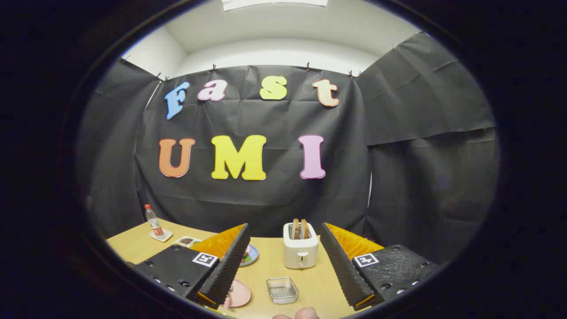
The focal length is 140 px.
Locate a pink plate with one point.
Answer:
(239, 294)

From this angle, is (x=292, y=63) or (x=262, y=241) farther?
(x=292, y=63)

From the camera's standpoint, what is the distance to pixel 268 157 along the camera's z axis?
0.84 m

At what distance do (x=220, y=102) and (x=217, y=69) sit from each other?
445mm

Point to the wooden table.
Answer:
[316, 283]

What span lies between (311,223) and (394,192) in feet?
1.85

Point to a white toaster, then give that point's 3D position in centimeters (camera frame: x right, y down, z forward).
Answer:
[300,251], at (4.3, 33.0, 37.1)

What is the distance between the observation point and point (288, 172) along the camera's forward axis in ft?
2.75

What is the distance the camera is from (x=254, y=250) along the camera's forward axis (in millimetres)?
503

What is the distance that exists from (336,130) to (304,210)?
0.61m

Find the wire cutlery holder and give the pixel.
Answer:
[282, 290]

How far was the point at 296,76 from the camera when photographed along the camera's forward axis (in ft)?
3.00

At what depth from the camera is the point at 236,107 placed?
2.753 feet

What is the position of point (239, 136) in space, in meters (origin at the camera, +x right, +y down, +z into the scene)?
(-0.296, -0.179, 0.829)

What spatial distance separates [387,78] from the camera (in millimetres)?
585

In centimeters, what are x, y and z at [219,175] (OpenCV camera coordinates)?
(-41.7, 9.4, 79.4)

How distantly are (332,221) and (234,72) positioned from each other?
57.03 inches

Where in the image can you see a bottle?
(153, 221)

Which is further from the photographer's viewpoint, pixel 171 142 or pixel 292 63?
pixel 292 63

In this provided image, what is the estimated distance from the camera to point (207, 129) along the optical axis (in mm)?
803

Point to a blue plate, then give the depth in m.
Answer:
[252,254], 0.479 m

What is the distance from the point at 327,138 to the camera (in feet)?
2.84

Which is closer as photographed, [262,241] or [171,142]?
[262,241]
